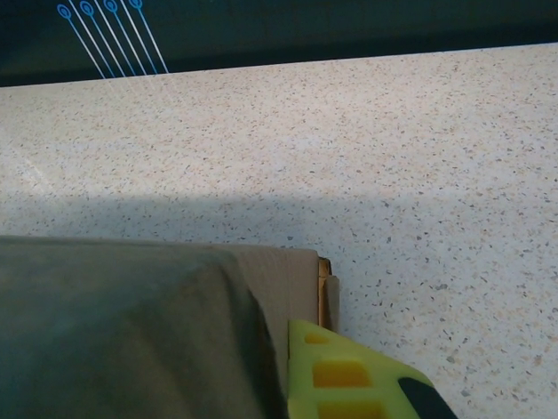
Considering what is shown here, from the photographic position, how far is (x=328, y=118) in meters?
0.34

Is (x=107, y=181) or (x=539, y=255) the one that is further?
(x=107, y=181)

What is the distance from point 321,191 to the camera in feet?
0.94

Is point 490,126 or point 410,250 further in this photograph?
point 490,126

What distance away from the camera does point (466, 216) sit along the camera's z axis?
9.69 inches

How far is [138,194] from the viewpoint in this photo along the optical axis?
0.33m

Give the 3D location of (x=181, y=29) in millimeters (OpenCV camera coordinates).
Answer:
(-124, -229, 443)

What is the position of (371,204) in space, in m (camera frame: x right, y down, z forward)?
(0.072, -0.004, 0.270)

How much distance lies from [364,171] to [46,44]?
50.2 cm

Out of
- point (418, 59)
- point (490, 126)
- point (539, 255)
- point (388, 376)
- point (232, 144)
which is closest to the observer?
point (388, 376)

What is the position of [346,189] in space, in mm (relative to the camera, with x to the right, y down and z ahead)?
(55, -16, 284)

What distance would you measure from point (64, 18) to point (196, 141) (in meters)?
0.29

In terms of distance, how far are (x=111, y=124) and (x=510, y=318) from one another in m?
0.44

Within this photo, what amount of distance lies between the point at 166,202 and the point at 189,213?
0.03 m

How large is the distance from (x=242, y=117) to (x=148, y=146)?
0.346 feet

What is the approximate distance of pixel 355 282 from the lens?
9.12 inches

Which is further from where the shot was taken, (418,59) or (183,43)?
(183,43)

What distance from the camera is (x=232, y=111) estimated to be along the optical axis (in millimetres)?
386

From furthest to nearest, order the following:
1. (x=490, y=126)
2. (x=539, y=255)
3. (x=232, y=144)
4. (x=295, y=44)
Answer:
(x=295, y=44)
(x=232, y=144)
(x=490, y=126)
(x=539, y=255)

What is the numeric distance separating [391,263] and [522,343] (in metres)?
0.08

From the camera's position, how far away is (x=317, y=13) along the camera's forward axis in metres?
0.40

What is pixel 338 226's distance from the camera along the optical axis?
0.26m

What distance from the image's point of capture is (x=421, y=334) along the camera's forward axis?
0.666ft
